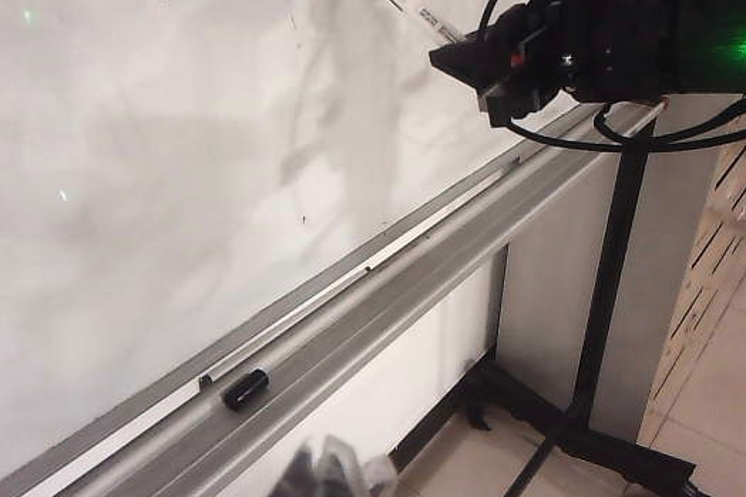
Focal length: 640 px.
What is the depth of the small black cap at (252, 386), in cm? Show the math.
Physical size ~ 3.7 cm
Edges: (225, 407), (267, 376)
Size in pixels = sqrt((267 - 225)**2 + (407 - 376)**2) = 52 px
Depth = focal length * physical size / size in pixels = 640 * 3.7 / 52 = 45.5 cm
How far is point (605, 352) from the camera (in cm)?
143.2
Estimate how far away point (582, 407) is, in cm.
147.2
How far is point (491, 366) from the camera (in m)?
1.689
